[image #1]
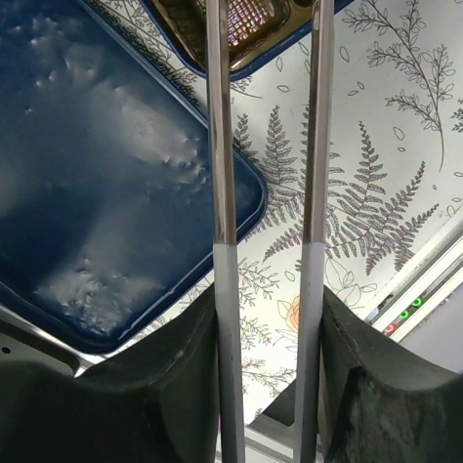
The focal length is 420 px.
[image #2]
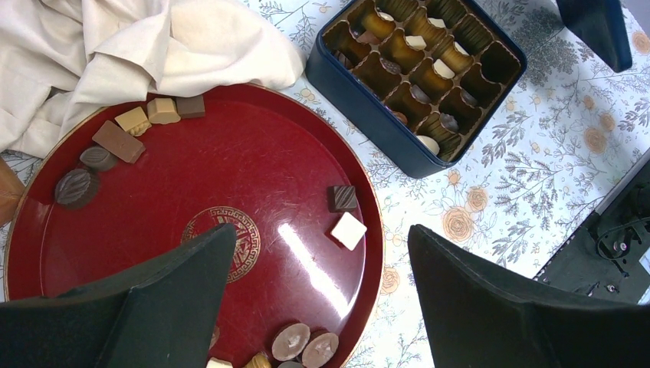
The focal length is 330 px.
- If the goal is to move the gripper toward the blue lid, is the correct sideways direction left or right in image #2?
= right
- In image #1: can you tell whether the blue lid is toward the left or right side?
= left
